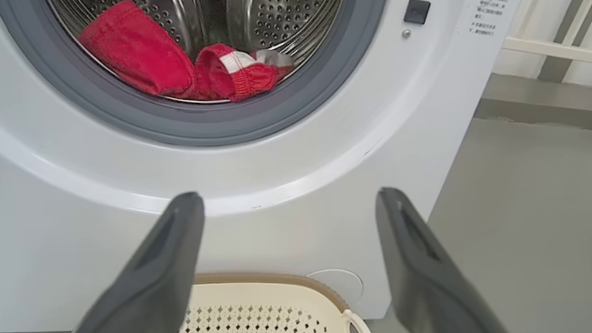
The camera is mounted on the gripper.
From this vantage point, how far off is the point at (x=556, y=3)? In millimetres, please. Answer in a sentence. The point at (x=556, y=3) sits 1331 millimetres from the camera.
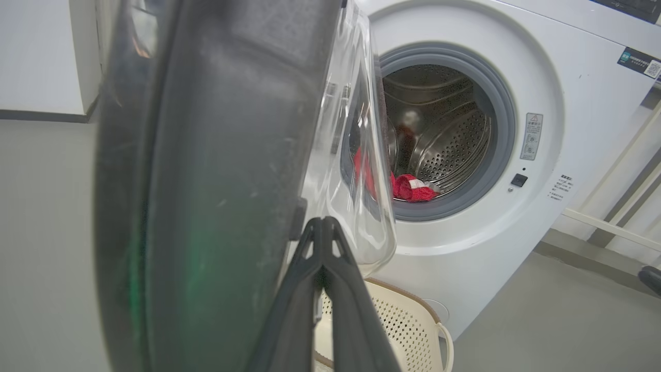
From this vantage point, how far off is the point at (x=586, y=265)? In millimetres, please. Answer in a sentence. The point at (x=586, y=265) sits 1172 millimetres from the camera.
